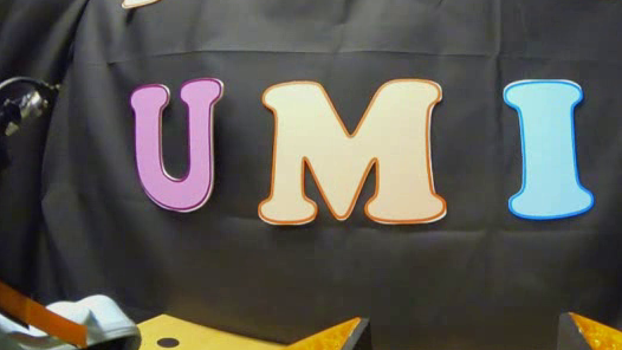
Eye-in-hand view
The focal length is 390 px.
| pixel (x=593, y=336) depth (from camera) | 10.2 cm. |
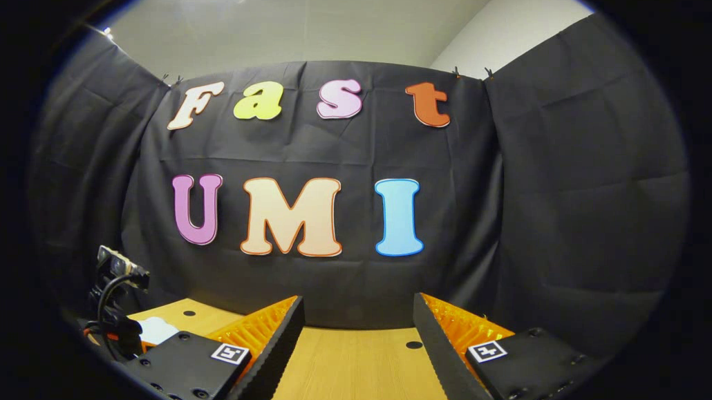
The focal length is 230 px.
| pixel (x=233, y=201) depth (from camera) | 73.6 cm. |
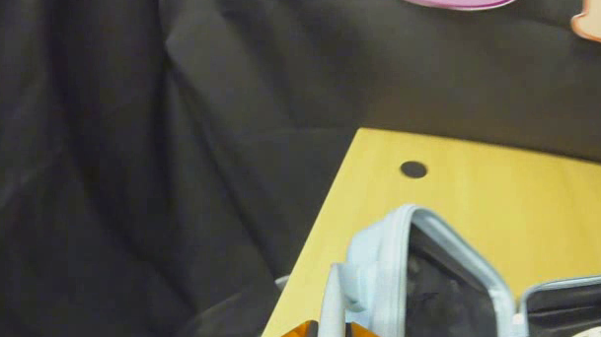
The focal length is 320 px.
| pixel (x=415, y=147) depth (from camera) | 62.8 cm. |
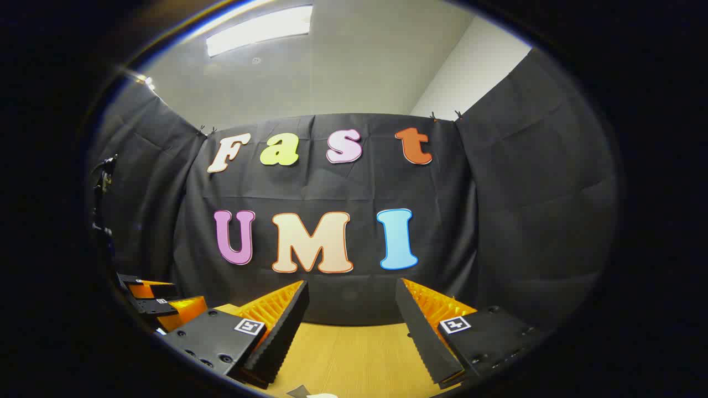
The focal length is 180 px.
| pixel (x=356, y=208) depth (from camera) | 81.8 cm. |
